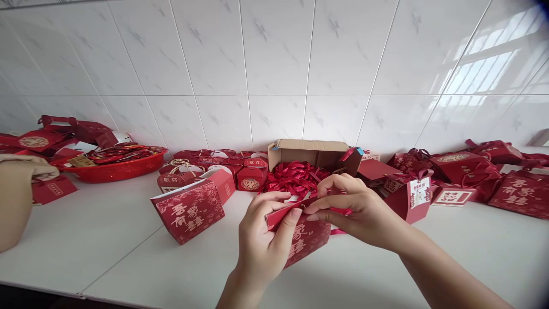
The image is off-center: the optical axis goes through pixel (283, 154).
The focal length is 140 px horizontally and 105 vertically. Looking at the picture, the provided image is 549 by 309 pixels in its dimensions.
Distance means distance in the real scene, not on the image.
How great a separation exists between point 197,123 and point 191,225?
2.034 ft

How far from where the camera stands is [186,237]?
305mm

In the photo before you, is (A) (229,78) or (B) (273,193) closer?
(B) (273,193)

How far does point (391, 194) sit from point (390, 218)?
30.7 cm

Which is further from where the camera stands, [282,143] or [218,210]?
[282,143]

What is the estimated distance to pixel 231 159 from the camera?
1.917 feet

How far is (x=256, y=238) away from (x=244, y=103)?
0.65 m

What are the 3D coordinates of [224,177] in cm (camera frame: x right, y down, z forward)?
(-18.8, 9.7, 43.4)

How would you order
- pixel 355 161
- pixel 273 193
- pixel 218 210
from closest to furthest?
pixel 273 193
pixel 218 210
pixel 355 161

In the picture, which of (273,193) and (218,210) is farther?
(218,210)

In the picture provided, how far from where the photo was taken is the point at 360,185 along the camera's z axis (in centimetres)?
17.0

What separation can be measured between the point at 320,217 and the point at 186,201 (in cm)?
28.3

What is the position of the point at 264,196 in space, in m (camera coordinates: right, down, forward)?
(-0.026, 0.077, 0.186)

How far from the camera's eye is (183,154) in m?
0.69

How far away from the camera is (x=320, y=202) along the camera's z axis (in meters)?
0.17

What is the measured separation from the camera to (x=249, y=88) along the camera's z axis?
57.7 centimetres

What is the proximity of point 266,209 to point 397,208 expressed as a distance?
39.3 cm

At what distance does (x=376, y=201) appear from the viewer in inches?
5.67

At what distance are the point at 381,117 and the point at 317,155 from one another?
0.35m

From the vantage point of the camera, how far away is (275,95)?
581 millimetres

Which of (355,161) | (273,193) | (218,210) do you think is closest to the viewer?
(273,193)

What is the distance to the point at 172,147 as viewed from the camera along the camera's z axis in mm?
790

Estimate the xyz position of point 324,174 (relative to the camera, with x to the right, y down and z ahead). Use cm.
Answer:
(17.8, 11.5, 59.2)
